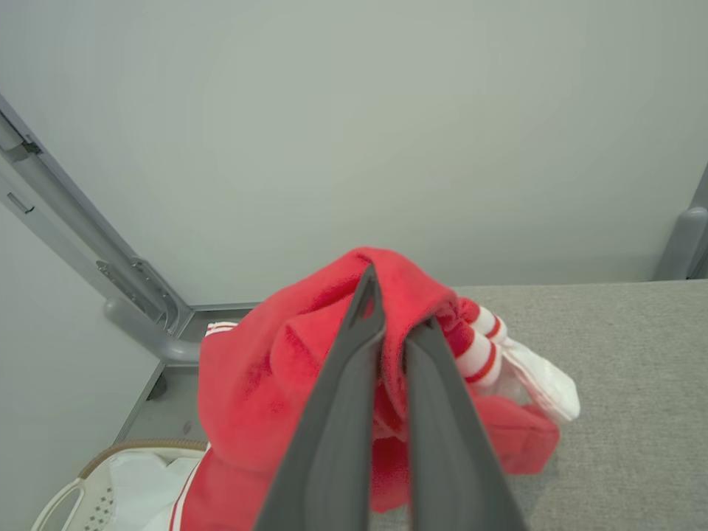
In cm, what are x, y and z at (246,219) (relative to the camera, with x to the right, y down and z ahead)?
(-18.5, -8.1, 62.9)

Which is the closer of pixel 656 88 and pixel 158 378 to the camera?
pixel 656 88

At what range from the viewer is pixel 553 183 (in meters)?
0.473

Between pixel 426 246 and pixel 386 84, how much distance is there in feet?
0.886

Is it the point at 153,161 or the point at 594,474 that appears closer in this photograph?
the point at 594,474

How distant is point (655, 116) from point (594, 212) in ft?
0.482

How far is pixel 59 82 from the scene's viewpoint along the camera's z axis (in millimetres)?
500

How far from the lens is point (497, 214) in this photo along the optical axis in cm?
52.8

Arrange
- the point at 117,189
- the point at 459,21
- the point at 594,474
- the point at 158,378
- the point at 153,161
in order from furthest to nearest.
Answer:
the point at 158,378 → the point at 117,189 → the point at 153,161 → the point at 459,21 → the point at 594,474

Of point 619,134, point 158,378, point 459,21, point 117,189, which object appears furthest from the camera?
point 158,378

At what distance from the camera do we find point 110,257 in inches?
25.80

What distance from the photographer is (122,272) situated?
2.221 ft

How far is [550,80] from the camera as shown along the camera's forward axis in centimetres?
38.4

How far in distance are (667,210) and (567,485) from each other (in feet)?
1.551

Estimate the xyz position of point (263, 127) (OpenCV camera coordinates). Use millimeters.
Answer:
(-125, -193, 500)

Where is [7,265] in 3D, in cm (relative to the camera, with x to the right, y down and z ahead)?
(-47.6, 0.0, 50.0)

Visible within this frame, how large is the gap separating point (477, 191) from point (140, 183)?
552 millimetres

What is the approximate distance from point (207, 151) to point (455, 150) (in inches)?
14.32

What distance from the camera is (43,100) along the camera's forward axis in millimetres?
527

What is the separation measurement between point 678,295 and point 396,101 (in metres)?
0.355

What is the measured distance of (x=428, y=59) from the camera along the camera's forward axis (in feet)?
1.302

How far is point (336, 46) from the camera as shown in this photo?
406 mm

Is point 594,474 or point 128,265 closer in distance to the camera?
point 594,474
